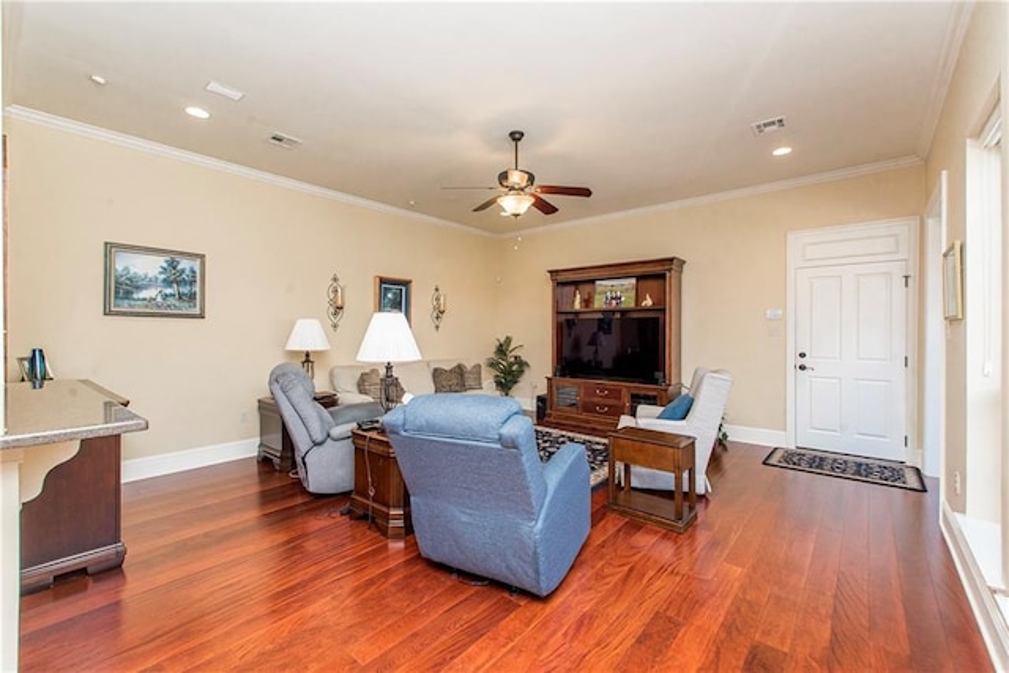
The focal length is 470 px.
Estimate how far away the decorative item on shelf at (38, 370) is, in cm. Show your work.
Endpoints: (29, 352), (41, 387)
True size ≈ 25.2 cm
Size in pixels = √((41 - 29)² + (387 - 352)²) = 37 px
Distance from the camera = focal length × true size / size in pixels = 470 × 25.2 / 37 = 320.1 cm
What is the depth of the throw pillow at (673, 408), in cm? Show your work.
Endpoints: (661, 419), (688, 393)
True size ≈ 30.6 cm
Size in pixels = √((688 - 661)² + (419 - 393)²) = 37 px
Distance from the camera = focal length × true size / size in pixels = 470 × 30.6 / 37 = 388.7 cm
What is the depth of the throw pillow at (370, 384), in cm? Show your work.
Endpoints: (372, 368), (372, 399)
True size ≈ 34.8 cm
Size in pixels = 399 - 368 = 31 px
Distance from the camera = focal length × true size / size in pixels = 470 × 34.8 / 31 = 527.6 cm
